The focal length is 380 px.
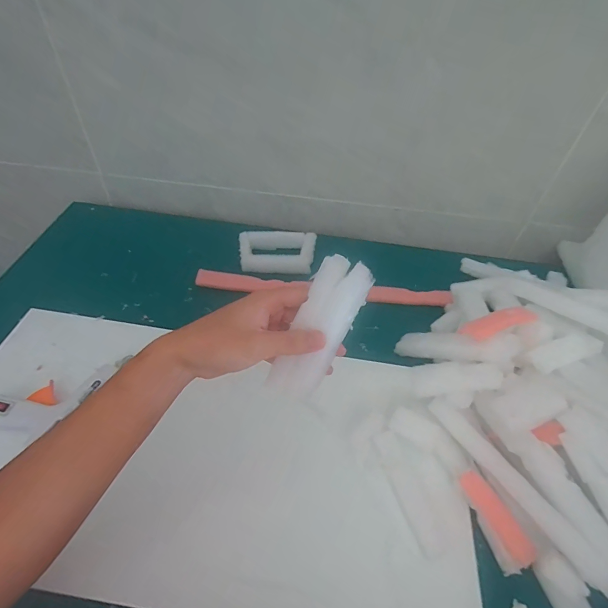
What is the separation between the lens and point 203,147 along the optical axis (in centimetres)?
69.0

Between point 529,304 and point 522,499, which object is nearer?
point 522,499

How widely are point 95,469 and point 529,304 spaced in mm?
544

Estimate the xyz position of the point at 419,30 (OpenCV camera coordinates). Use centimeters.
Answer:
(15.7, -37.0, 52.1)

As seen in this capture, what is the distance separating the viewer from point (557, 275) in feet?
2.082

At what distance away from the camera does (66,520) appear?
0.297 meters

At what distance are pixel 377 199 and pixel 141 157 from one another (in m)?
0.443

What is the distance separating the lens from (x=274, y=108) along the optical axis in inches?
23.94

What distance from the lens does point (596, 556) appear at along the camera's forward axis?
0.340 m

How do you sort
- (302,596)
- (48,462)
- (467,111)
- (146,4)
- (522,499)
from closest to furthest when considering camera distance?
(48,462), (522,499), (302,596), (146,4), (467,111)

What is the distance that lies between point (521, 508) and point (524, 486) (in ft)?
0.069

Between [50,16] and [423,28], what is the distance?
0.507 m

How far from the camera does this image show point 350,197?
0.717 m

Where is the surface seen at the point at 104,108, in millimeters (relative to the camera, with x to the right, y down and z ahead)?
(-334, -326, 642)

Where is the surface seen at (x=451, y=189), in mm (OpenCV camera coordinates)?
(262, -204, 682)

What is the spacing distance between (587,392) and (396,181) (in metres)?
0.442

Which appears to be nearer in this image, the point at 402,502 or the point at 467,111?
the point at 402,502

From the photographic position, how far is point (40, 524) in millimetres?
281

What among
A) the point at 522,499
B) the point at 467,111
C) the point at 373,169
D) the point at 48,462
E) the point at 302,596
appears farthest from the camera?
the point at 373,169

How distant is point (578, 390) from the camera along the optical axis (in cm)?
41.3

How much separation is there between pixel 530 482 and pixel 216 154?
0.667 m

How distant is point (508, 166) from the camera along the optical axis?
0.638m

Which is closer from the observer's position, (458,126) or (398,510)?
(398,510)
